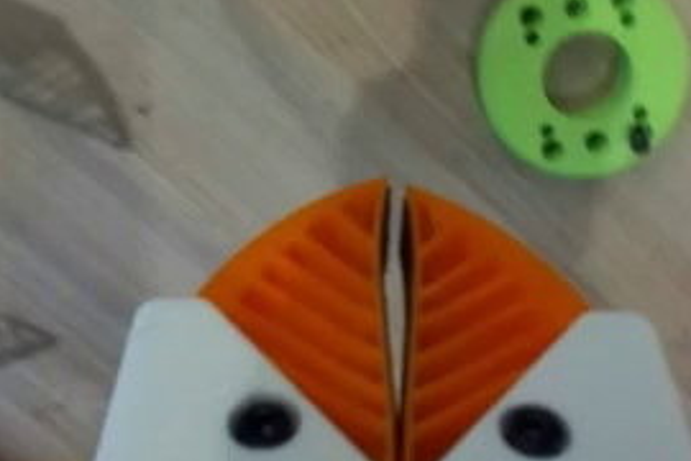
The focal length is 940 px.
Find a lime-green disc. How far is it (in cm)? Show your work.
Pixel: (582, 142)
Opposite edges: (477, 71), (687, 71)
Span in the image = 687 - 477 = 210 px
True span ≈ 8.9 cm
Distance = focal length · true span / span in the image = 940 · 8.9 / 210 = 39.8 cm
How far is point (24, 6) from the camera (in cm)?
41.1
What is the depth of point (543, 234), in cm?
43.6
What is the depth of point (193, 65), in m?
0.42
